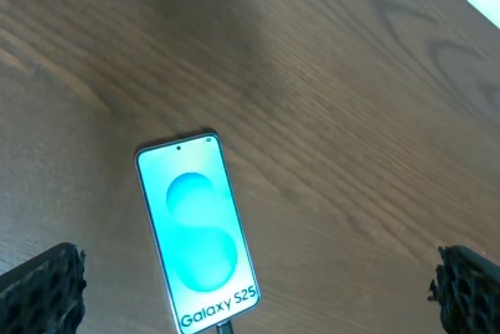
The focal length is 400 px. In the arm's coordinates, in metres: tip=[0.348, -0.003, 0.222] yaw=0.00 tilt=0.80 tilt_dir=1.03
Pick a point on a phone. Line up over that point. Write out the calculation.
Phone: at (196, 225)
Where the gripper would land: (107, 227)
Error right in the picture ~ 0.065 m
Error up in the picture ~ 0.002 m
Picture right, in the arm's axes = (cos(yaw), sin(yaw)) = (cos(0.00), sin(0.00)) = (1.000, 0.000)
Picture up, in the arm's axes = (-sin(yaw), cos(yaw)) = (0.000, 1.000)
Move = error right * picture right + error up * picture up = 0.065 * (1.000, 0.000) + 0.002 * (0.000, 1.000) = (0.065, 0.002) m
Target = tip + move = (0.348, -0.003) + (0.065, 0.002) = (0.413, -0.001) m
Distance to move = sqrt(0.065**2 + 0.002**2) = 0.065 m
Lined up to begin with (within 0.02 m)? 0.065 >= 0.02, so no
